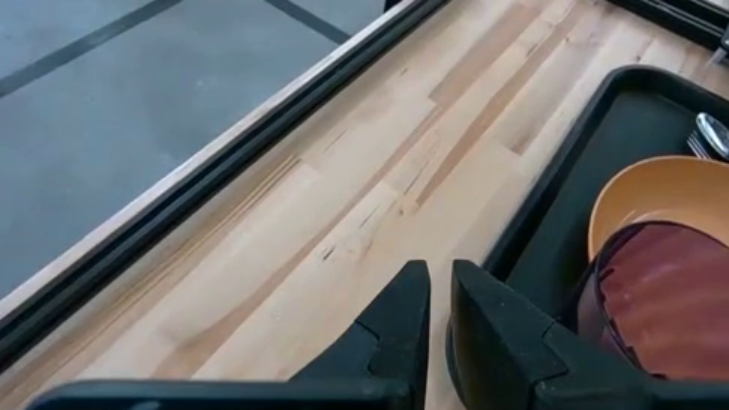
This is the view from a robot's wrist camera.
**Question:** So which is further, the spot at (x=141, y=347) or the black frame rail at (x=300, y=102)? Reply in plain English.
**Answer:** Of the spot at (x=141, y=347) and the black frame rail at (x=300, y=102), the one with the larger depth is the black frame rail at (x=300, y=102).

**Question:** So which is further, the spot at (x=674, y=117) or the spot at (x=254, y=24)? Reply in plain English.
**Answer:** Of the spot at (x=674, y=117) and the spot at (x=254, y=24), the one with the larger depth is the spot at (x=254, y=24).

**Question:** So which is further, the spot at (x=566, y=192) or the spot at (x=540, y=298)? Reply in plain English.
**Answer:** Of the spot at (x=566, y=192) and the spot at (x=540, y=298), the one with the larger depth is the spot at (x=566, y=192).

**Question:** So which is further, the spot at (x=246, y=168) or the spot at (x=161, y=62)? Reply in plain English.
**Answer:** Of the spot at (x=246, y=168) and the spot at (x=161, y=62), the one with the larger depth is the spot at (x=161, y=62).

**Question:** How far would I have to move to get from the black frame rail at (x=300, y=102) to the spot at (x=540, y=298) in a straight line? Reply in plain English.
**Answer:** As the crow flies, the black frame rail at (x=300, y=102) to the spot at (x=540, y=298) is 27.5 cm.

